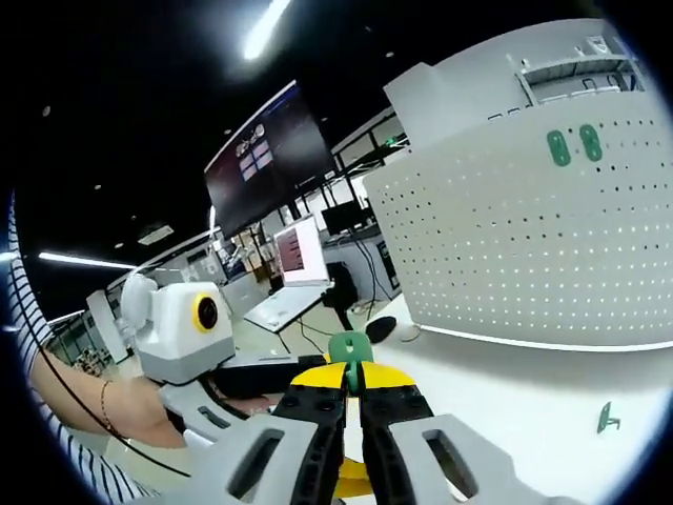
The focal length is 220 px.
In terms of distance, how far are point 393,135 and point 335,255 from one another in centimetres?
243.6

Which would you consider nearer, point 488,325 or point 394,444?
point 394,444

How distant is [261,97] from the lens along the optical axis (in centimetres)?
194.8

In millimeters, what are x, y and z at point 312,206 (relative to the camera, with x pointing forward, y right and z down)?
(5836, -982, -1395)

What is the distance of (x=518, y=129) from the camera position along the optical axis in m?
0.184

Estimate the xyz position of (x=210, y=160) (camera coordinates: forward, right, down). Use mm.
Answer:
(756, -597, -423)

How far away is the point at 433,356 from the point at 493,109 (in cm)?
269.8

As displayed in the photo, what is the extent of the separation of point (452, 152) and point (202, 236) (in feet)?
19.246

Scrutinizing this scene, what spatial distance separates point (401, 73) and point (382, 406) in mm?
3429

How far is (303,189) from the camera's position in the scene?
2.054 feet

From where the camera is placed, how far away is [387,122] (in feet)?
11.197

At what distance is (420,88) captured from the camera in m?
2.127

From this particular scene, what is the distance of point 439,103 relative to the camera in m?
2.080

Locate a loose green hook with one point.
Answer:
(606, 417)

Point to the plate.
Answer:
(547, 242)

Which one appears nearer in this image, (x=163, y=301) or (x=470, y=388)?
(x=163, y=301)

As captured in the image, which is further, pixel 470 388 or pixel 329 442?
pixel 470 388

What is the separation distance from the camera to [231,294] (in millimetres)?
3749

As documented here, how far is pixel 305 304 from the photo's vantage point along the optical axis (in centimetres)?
67.3
